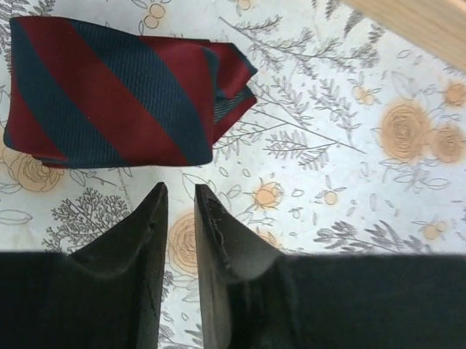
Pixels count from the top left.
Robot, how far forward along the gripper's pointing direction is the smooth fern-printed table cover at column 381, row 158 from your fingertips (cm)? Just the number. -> 8.2
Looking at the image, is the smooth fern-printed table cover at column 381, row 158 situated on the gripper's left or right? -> right
